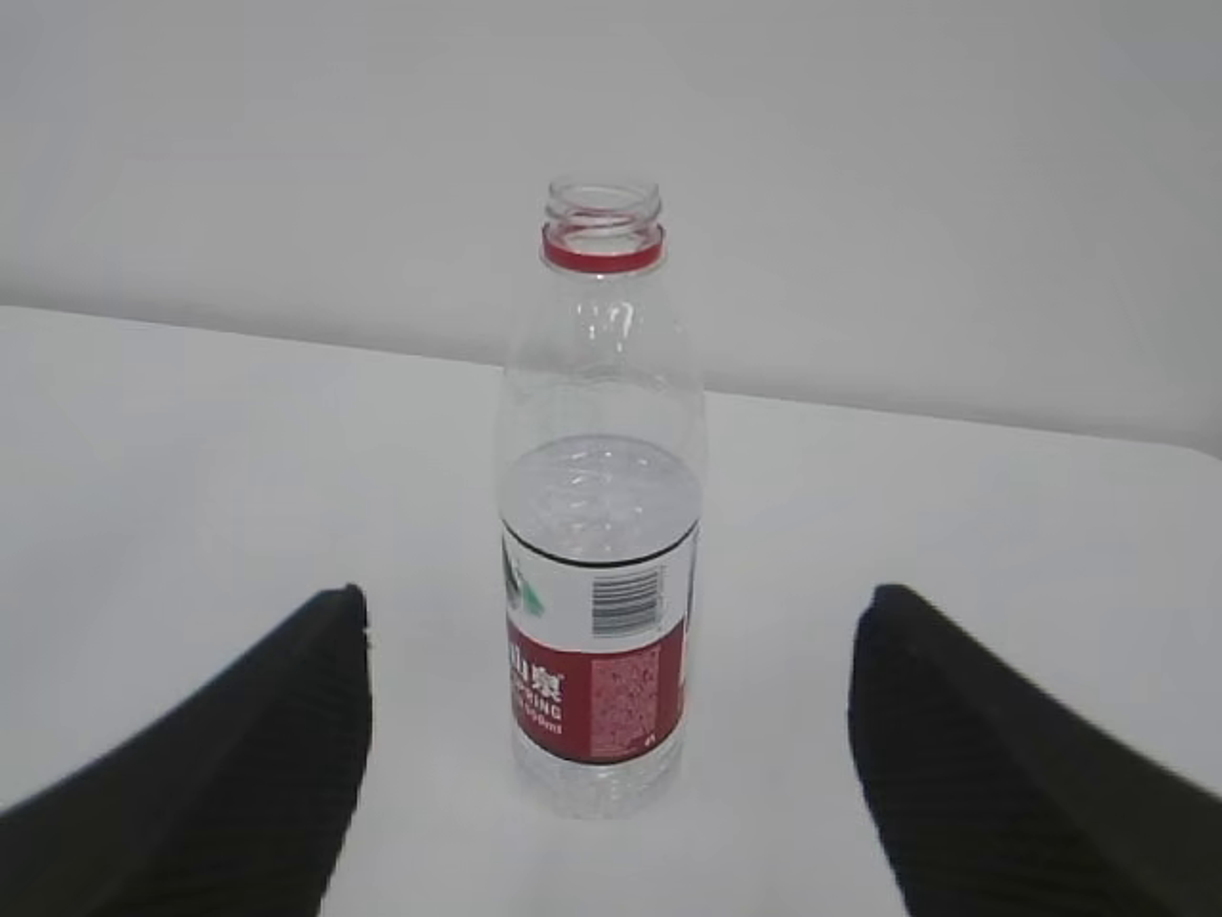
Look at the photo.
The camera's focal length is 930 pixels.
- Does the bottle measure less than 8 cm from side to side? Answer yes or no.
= Yes.
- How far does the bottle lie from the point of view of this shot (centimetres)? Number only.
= 25.2
